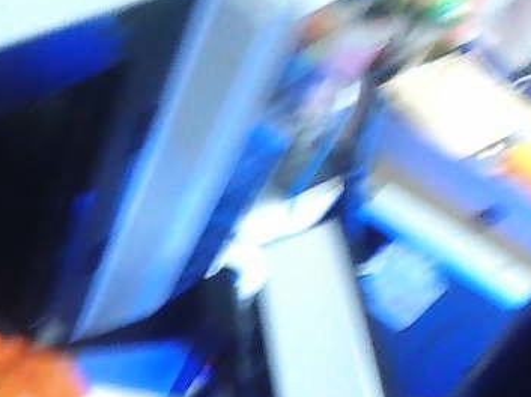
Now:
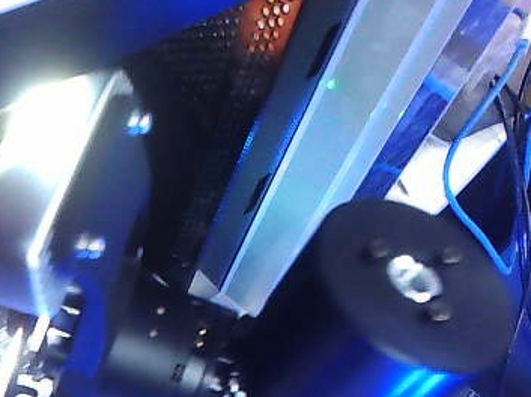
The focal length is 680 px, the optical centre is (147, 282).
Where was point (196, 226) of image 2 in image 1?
[42, 285]
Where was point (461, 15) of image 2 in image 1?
[263, 99]
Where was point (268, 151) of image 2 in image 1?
[106, 214]
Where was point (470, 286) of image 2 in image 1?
moved
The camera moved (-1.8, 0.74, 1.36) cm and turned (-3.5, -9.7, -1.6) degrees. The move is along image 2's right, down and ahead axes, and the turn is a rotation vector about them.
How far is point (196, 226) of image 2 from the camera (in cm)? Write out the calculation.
Match in image 1: (42, 285)
Lens distortion: small
Corrected for the turn = (42, 285) rotated by (3.5, 9.7, 1.6) degrees = (158, 242)
Parallax in x = 158 − 196 = -38 px
Pixels from centre = 158 − 147 = 11 px
Depth = (focal length × move right − pixels from centre × move ahead) ÷ parallax = (680 × (-1.8) − 11 × 1.36) ÷ (-38) = (-1224 − 14.96) ÷ (-38) = -1238.96 ÷ (-38) = 32.6 cm
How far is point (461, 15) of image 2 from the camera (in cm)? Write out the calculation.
Match in image 1: (263, 99)
Lens distortion: small
Corrected for the turn = (263, 99) rotated by (3.5, 9.7, 1.6) degrees = (396, 49)
Parallax in x = 396 − 461 = -65 px
Pixels from centre = 396 − 147 = 249 px
Depth = (focal length × move right − pixels from centre × move ahead) ÷ parallax = (680 × (-1.8) − 249 × 1.36) ÷ (-65) = (-1224 − 338.64) ÷ (-65) = -1562.64 ÷ (-65) = 24.0 cm
